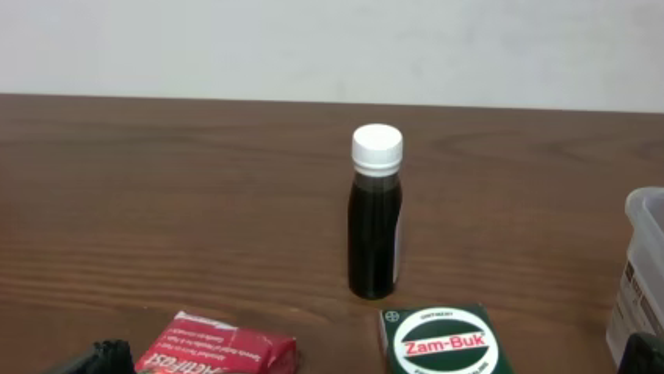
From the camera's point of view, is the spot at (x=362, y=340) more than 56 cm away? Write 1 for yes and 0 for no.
0
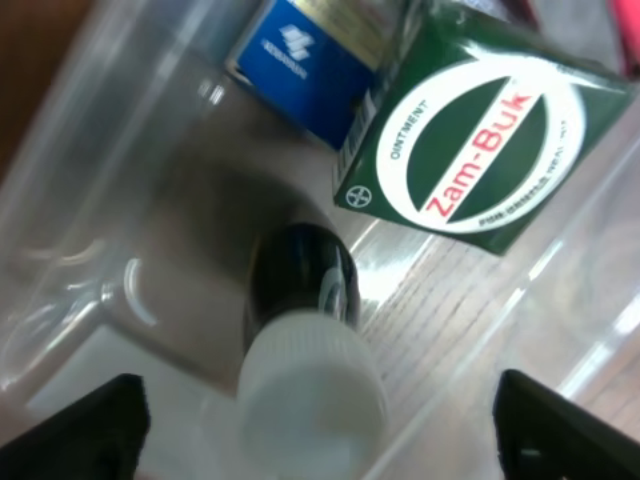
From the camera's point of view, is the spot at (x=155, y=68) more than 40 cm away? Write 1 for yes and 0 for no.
0
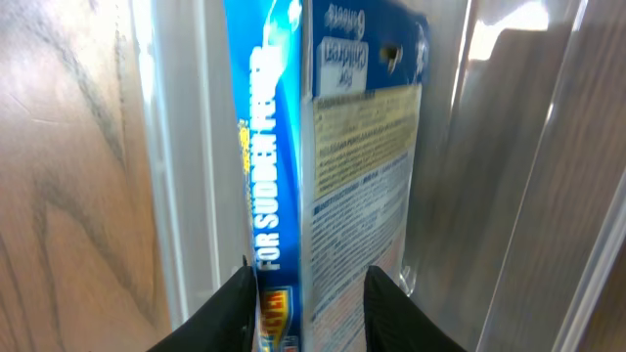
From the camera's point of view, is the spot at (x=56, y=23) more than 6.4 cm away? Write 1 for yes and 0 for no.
1
